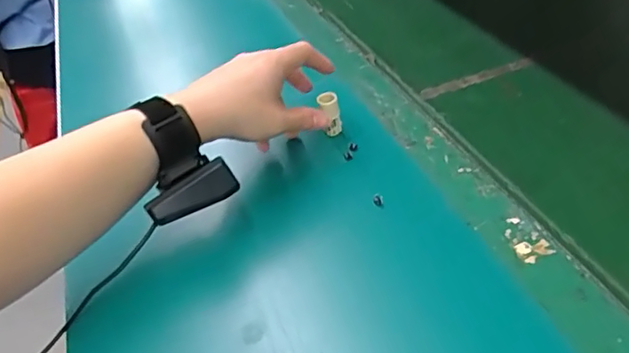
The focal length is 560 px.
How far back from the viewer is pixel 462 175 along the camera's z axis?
47.0 centimetres

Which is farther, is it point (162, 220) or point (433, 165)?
point (433, 165)

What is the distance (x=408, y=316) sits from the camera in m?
0.411

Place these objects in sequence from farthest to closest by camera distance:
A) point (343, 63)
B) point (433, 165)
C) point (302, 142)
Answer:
1. point (343, 63)
2. point (302, 142)
3. point (433, 165)

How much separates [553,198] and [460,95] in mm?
143

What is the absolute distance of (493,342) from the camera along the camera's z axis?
369mm

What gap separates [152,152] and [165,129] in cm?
1.9

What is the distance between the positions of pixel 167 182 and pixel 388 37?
1.333 feet

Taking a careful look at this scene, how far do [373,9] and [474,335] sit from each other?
1.720 feet

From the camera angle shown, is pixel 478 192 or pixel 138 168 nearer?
pixel 138 168

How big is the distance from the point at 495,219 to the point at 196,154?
234 mm

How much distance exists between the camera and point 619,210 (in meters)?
0.458

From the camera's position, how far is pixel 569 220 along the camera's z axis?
18.76 inches

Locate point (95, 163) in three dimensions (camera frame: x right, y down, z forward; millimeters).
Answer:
(-151, -9, 387)

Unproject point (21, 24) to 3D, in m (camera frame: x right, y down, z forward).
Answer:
(-0.673, -0.350, 1.286)

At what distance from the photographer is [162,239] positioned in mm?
492

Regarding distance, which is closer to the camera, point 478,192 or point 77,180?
point 77,180

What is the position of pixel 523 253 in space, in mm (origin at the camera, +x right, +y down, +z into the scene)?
(149, 55, 400)

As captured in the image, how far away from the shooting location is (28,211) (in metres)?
0.372

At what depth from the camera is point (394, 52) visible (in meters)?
0.701

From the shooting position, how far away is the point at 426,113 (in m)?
0.546

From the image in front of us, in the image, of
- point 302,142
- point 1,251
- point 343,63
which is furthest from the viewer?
point 343,63

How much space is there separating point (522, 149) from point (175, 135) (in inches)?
12.29
